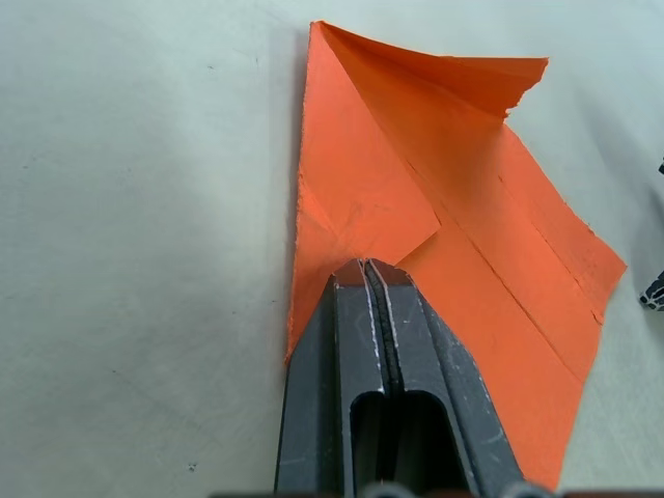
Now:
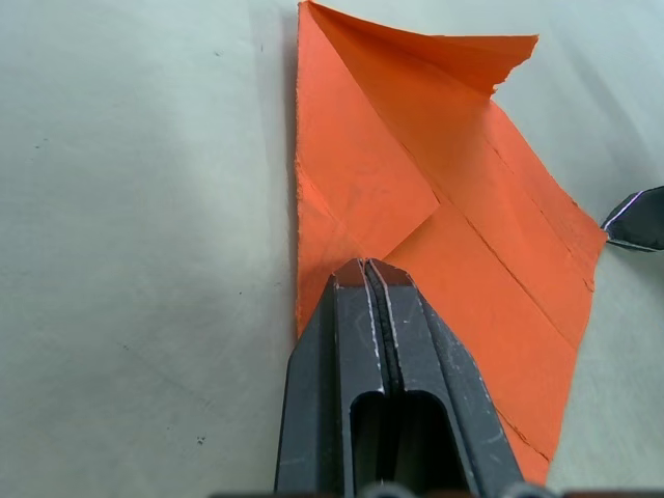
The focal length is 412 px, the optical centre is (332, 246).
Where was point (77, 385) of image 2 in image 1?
[63, 412]
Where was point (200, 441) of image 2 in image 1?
[192, 468]
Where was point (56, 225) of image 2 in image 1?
[43, 246]
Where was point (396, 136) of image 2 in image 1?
[396, 145]
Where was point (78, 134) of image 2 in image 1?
[67, 151]
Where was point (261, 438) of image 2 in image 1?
[255, 463]
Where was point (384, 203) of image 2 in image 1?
[383, 216]
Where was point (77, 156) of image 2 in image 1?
[66, 173]
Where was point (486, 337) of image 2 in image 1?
[488, 352]
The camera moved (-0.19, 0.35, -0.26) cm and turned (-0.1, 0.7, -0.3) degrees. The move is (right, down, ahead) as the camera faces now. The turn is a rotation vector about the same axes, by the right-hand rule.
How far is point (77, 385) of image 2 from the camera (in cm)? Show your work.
In image 1: (63, 412)
Lens distortion: small
Without the rotation = (63, 412) rotated by (0.1, -0.7, 0.3) degrees = (55, 411)
Disparity in y = 411 - 385 = 26 px
Pixels from centre = 411 - 246 = 165 px
Depth = (focal length * move down - pixels from centre * move ahead) / disparity = (412 * 0.35 - 165 * (-0.26)) / 26 = (144.2 - (-42.9)) / 26 = 187.1 / 26 = 7.2 cm
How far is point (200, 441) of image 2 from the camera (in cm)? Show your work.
In image 1: (192, 468)
Lens distortion: small
Without the rotation = (192, 468) rotated by (0.1, -0.7, 0.3) degrees = (185, 467)
Disparity in y = 467 - 441 = 26 px
Pixels from centre = 467 - 246 = 221 px
Depth = (focal length * move down - pixels from centre * move ahead) / disparity = (412 * 0.35 - 221 * (-0.26)) / 26 = (144.2 - (-57.46)) / 26 = 201.66 / 26 = 7.8 cm
